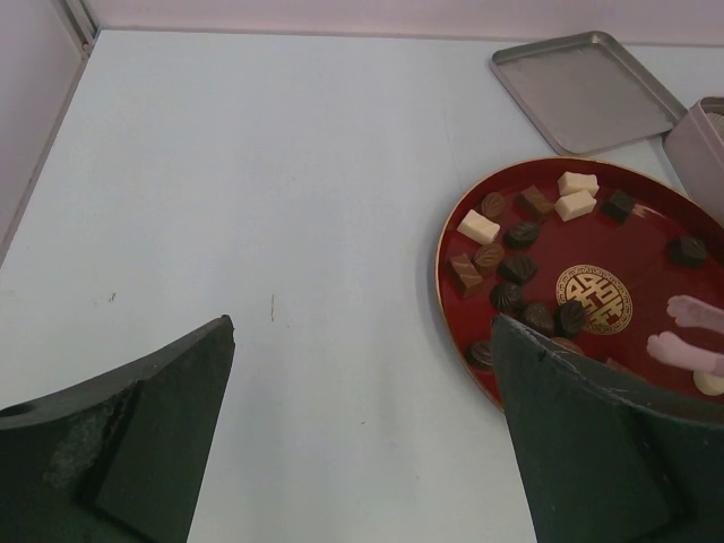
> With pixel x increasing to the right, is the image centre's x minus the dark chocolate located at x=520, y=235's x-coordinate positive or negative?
negative
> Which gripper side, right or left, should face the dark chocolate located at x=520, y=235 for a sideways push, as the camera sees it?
right
